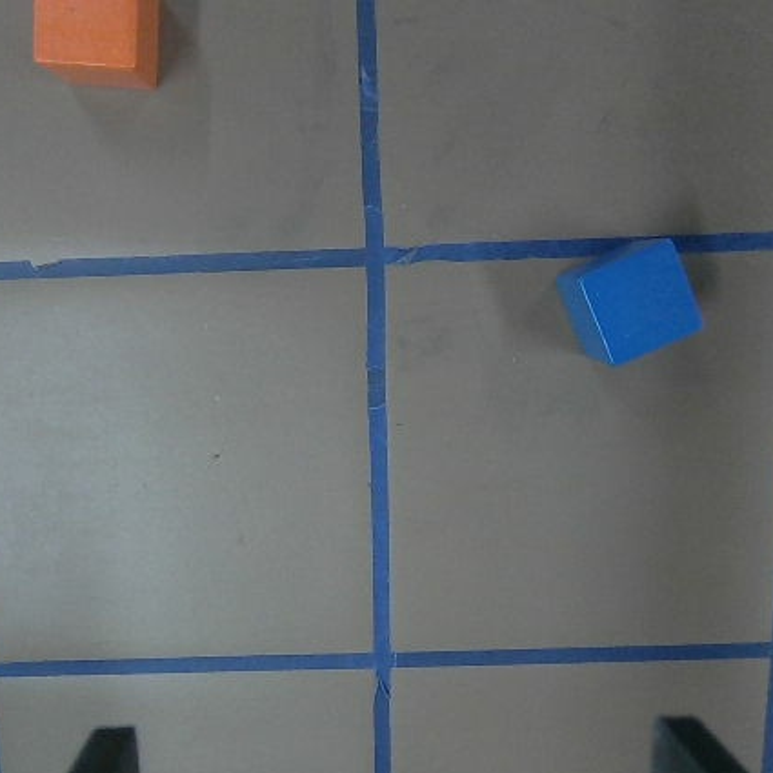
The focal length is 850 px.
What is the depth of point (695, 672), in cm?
50.9
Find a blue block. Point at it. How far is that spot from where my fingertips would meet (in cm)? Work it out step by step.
Where the fingertips would meet: at (389, 741), depth ≈ 16.0 cm
Blue block: at (628, 301), depth ≈ 41.6 cm
Forward = object depth − fingertip depth = 41.6 − 16.0 = 25.6 cm
Right of the fingertips ≈ 13.6 cm
Down from the fingertips ≈ -12.4 cm
Straight-line distance = √(forward² + right² + down²) = √(25.6² + 13.6² + (-12.4)²) = 31.5 cm
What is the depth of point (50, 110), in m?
0.45
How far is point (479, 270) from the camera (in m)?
0.47
